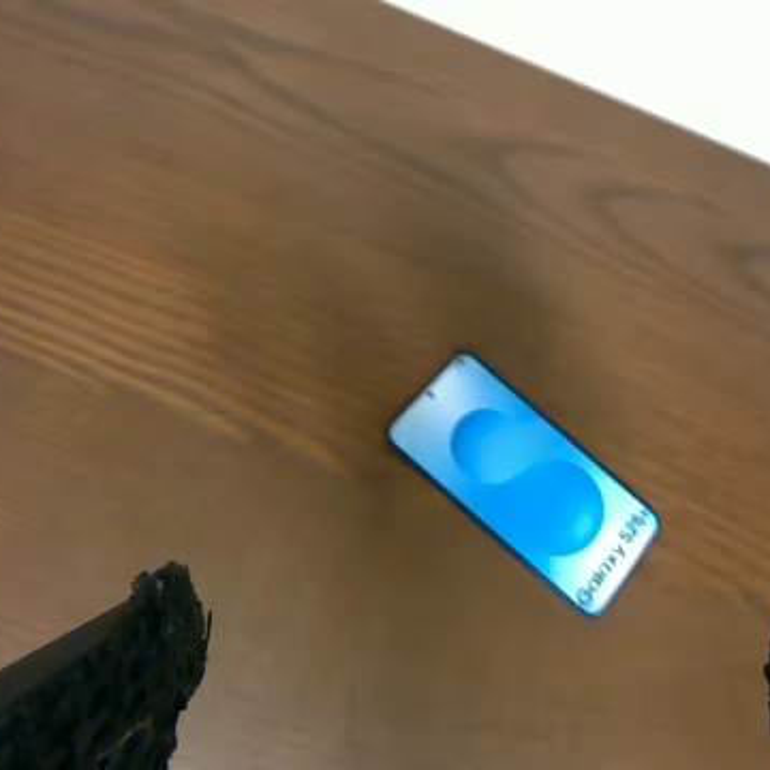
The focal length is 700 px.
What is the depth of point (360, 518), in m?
0.378
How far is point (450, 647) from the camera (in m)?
0.365
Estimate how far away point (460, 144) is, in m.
0.488
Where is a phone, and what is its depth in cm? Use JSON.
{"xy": [512, 469], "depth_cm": 40.1}
